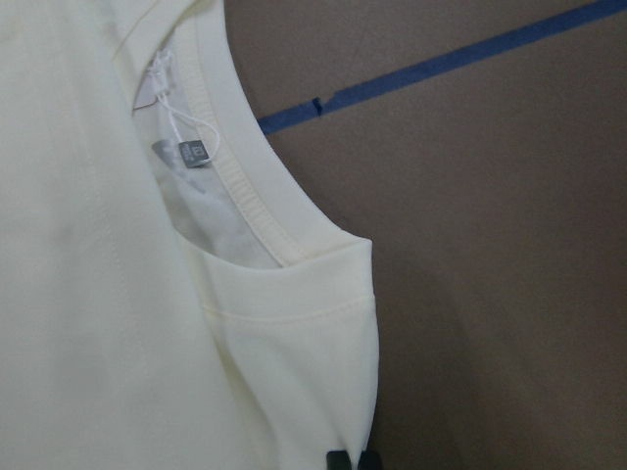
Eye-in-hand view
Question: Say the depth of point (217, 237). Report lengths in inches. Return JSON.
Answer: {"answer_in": 8.4}

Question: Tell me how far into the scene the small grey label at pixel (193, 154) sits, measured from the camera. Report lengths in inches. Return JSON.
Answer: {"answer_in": 9.0}

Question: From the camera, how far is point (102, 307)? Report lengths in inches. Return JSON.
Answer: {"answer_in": 8.1}

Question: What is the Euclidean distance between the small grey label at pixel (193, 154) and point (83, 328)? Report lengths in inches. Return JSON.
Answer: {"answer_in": 3.8}

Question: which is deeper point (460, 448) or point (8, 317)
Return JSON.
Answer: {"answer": "point (8, 317)"}

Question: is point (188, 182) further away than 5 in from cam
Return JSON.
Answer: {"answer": true}

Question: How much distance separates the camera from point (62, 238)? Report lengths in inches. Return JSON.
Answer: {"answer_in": 8.6}

